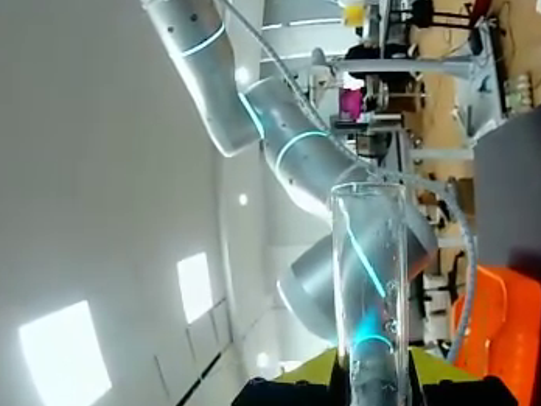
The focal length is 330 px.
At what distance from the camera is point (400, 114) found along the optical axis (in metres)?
4.33

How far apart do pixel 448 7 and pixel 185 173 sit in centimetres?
308.2

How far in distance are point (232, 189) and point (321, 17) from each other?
3331mm

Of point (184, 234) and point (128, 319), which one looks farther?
point (184, 234)

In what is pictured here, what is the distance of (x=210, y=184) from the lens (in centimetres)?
384.2

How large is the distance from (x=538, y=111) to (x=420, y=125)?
417.3 cm

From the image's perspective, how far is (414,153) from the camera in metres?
1.65

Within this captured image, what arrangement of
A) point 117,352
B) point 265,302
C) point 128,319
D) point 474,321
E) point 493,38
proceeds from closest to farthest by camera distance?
point 474,321, point 493,38, point 117,352, point 128,319, point 265,302

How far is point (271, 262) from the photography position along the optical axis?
17.391 ft

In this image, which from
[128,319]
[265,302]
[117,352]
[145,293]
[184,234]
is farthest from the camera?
[265,302]

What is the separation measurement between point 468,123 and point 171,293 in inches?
109.42

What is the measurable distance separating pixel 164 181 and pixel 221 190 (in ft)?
3.65

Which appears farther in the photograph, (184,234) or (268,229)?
(268,229)

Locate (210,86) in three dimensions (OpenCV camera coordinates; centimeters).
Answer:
(-10.7, -18.7, 51.4)

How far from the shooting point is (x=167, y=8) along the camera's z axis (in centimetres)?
40.6

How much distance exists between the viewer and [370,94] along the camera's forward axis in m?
4.26

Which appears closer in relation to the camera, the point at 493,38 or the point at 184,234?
the point at 493,38

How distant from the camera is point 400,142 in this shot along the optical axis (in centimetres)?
170.1

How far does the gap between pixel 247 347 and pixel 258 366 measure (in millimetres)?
497

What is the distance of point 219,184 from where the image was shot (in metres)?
3.93

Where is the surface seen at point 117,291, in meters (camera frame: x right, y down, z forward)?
(-1.130, 0.578, 2.122)

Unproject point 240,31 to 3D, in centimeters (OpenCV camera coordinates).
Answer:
(-60.6, -249.6, 444.7)

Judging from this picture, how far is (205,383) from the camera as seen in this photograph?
9.825 ft
